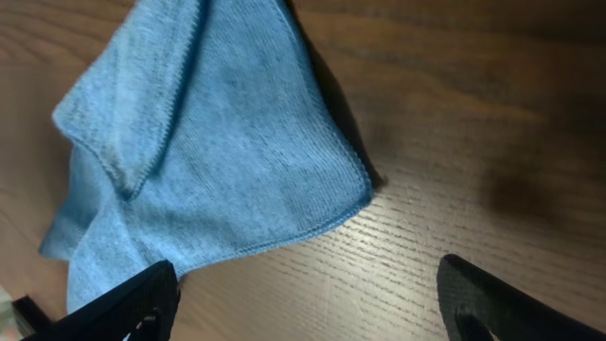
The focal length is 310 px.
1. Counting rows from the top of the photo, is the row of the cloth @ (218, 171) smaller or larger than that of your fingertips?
Smaller
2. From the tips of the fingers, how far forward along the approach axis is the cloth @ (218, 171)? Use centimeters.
8.4 cm
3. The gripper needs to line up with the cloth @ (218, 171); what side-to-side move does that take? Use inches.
Left: 1.8 in
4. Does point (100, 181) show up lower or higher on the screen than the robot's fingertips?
Higher
